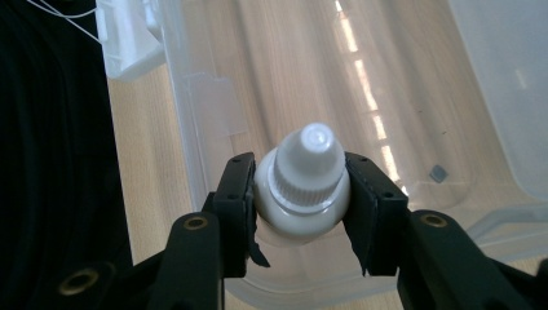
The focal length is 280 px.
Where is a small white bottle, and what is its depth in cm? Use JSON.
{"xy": [304, 187], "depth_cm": 7.6}
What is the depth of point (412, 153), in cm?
21.4
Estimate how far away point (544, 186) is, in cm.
20.9
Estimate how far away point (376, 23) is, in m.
0.231
